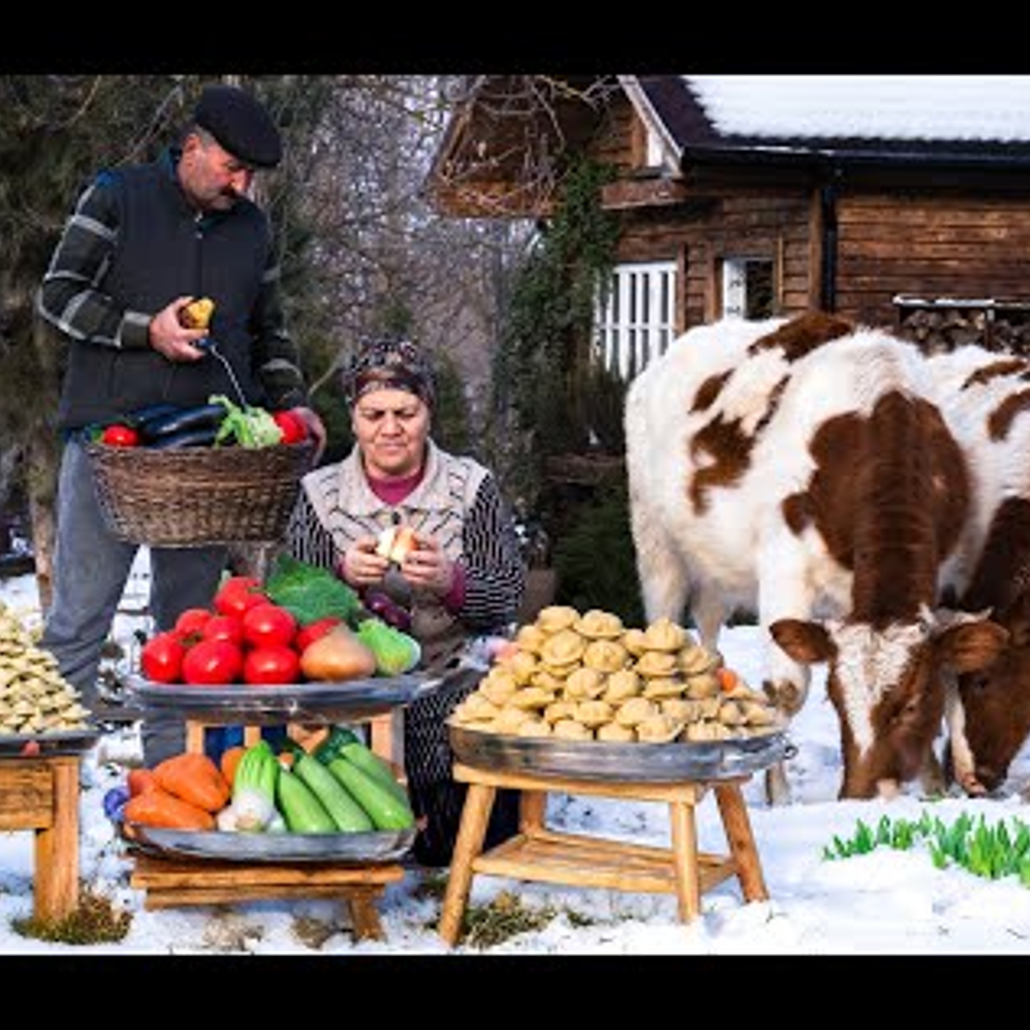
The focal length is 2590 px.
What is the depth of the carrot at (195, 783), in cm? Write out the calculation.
Edges: (158, 764), (228, 802)
Actual span ≈ 21.1 cm
Apparent span = √((228 − 158)² + (802 − 764)²) = 80 px
Depth = focal length × actual span / apparent span = 2590 × 21.1 / 80 = 683.1 cm
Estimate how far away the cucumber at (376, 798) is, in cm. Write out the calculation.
Edges: (342, 758), (401, 829)
Actual span ≈ 24.3 cm
Apparent span = √((401 − 342)² + (829 − 758)²) = 92 px
Depth = focal length × actual span / apparent span = 2590 × 24.3 / 92 = 684.1 cm
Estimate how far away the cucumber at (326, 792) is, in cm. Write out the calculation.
Edges: (296, 750), (359, 832)
Actual span ≈ 27.2 cm
Apparent span = √((359 − 296)² + (832 − 750)²) = 103 px
Depth = focal length × actual span / apparent span = 2590 × 27.2 / 103 = 684.0 cm
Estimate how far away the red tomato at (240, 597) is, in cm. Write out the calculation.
Edges: (214, 608), (259, 583)
Actual span ≈ 14.2 cm
Apparent span = √((259 − 214)² + (608 − 583)²) = 51 px
Depth = focal length × actual span / apparent span = 2590 × 14.2 / 51 = 721.1 cm
